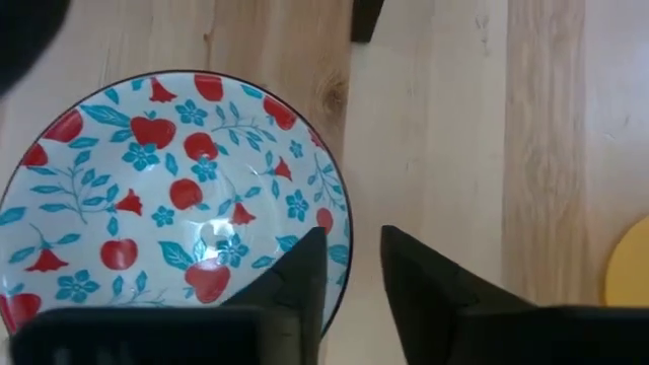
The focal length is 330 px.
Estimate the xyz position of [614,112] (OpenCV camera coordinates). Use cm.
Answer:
(16.0, -4.1, 18.1)

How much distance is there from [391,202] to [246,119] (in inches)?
3.29

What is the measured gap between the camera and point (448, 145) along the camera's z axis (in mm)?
174

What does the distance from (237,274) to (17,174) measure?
0.281 ft

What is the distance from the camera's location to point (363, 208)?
0.17 meters

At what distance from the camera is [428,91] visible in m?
0.18

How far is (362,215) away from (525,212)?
8.7 cm

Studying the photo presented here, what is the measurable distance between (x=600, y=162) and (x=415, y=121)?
0.344ft

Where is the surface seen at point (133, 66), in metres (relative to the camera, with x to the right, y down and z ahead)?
(-0.101, -0.063, 0.170)

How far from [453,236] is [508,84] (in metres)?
0.09

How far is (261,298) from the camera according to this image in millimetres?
60

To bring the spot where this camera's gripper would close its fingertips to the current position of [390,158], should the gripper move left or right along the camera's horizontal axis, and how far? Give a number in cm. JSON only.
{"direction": "right", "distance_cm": 2.3}

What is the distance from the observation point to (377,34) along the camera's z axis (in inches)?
7.06

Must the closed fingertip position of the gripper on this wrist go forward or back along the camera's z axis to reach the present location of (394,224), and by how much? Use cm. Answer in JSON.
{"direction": "forward", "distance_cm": 5.7}

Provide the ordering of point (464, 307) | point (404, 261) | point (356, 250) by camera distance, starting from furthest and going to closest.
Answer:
point (356, 250), point (404, 261), point (464, 307)

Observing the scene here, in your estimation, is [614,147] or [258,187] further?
[614,147]

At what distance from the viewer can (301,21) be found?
0.18 m

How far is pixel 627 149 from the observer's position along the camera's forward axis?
7.03 inches

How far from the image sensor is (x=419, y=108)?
175mm

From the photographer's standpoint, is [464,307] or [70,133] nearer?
[464,307]

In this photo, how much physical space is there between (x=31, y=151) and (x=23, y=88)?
8.8 centimetres

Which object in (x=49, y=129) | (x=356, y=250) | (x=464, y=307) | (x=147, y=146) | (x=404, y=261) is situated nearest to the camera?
(x=464, y=307)

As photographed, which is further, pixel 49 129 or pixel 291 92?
pixel 291 92

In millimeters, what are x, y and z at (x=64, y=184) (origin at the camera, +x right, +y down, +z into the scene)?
(-98, -1, 121)

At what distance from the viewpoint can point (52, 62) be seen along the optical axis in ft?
0.55

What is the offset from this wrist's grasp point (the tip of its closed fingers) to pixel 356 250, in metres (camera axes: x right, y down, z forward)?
(0.005, 0.014, 0.055)

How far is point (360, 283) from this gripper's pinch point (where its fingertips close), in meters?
0.06
